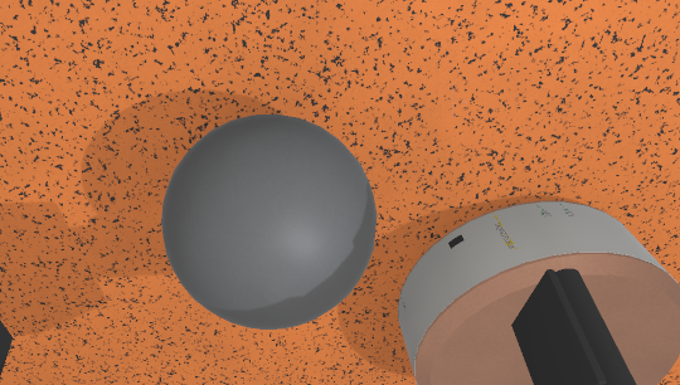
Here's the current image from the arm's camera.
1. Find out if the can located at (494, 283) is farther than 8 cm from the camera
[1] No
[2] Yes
2
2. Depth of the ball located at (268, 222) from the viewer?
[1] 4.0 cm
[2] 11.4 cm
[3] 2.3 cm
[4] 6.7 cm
2
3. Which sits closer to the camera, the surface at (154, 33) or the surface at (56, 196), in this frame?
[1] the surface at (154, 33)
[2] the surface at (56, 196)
1
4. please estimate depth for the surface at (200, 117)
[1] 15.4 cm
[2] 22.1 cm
1
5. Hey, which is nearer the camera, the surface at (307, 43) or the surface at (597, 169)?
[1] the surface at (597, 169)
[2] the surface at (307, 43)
2
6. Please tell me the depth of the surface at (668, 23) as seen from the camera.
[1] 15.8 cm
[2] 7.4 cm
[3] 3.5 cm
1
